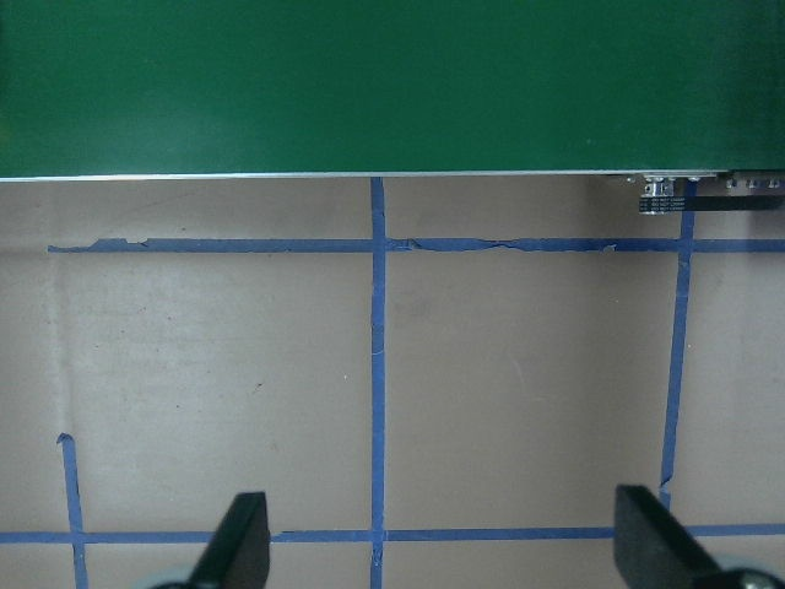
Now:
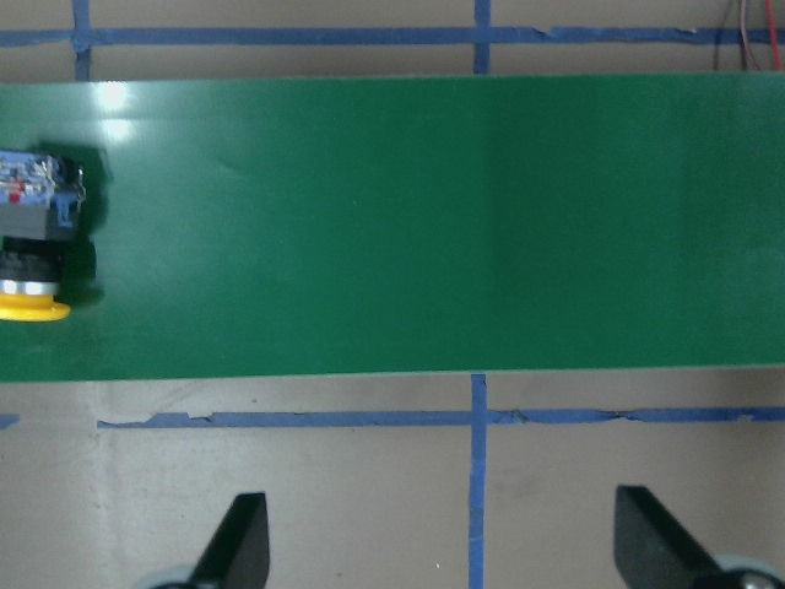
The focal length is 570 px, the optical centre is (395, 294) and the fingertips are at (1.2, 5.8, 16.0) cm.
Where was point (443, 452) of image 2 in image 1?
[348, 275]
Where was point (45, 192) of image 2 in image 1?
out of view
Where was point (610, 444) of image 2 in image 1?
[492, 270]
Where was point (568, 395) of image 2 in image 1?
[456, 226]
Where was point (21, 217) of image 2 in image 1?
out of view
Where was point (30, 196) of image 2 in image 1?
out of view
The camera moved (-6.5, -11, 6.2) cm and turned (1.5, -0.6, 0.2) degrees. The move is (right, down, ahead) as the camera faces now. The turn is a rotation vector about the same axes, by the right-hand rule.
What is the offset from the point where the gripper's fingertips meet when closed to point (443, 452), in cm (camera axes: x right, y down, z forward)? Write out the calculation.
In image 1: (348, 275)
Lens distortion: small
With the camera's turn undone = (348, 275) rotated by (-1.5, 0.6, -0.2) degrees = (354, 290)
Parallax in y = 290 - 452 = -162 px
Pixels from centre = 290 - 294 = -4 px
Depth = (focal length · move down - pixels from centre · move ahead) / parallax = (570 · (-11) - (-4) · 6.2) / (-162) = (-6270 - (-24.8)) / (-162) = -6245.2 / (-162) = 38.6 cm
Right of the camera = (x - centre x) · depth / focal length = (443 - 395) · 38.6 / 570 = 3.3 cm
Down from the camera = (y - centre y) · depth / focal length = (452 - 294) · 38.6 / 570 = 10.7 cm
From the fingertips = (right, down, depth) - fingertips = (3.3, 10.7, 38.6) - (1.2, 5.8, 16.0) = (2.1, 4.9, 22.6) cm
Would the fingertips close on that exact spot? no
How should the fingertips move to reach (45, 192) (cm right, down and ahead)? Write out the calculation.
In image 1: out of view, so can't triangulate
Estimated depth ≈ 27.5 cm
Right of the camera = (x - centre x) · depth / focal length = (45 - 395) · 27.5 / 570 = -16.9 cm
Down from the camera = (y - centre y) · depth / focal length = (192 - 294) · 27.5 / 570 = -4.9 cm
From the fingertips = (right, down, depth) - fingertips = (-16.9, -4.9, 27.5) - (1.2, 5.8, 16.0) = (-18.1, -10.7, 11.5) cm
Would the fingertips close on that exact spot? no
